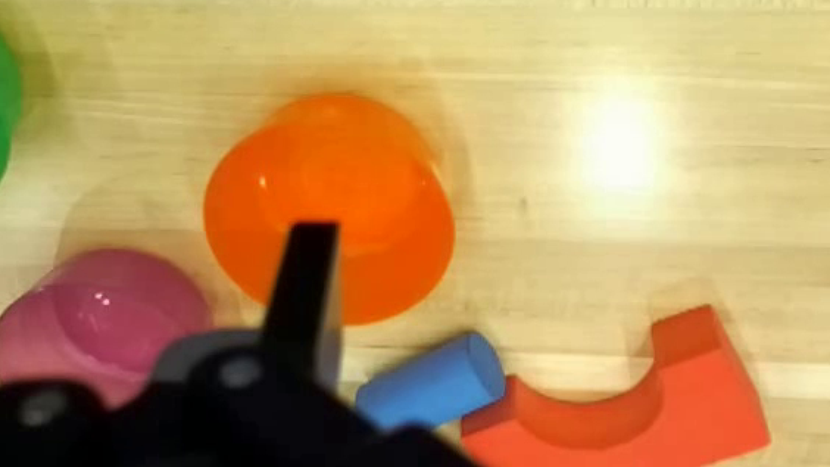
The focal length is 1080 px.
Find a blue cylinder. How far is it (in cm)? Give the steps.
Position in the image: (424, 394)
Edge pixels: (416, 357), (445, 422)
Size in the image = √((445 - 416)² + (422 - 357)²) = 71 px
Physical size ≈ 3.7 cm
Depth = focal length × physical size / size in the image = 1080 × 3.7 / 71 = 56.3 cm
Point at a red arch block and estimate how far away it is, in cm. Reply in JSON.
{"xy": [568, 453], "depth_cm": 58.2}
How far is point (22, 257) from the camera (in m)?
0.581
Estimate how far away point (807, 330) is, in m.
0.577
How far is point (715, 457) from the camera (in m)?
0.574
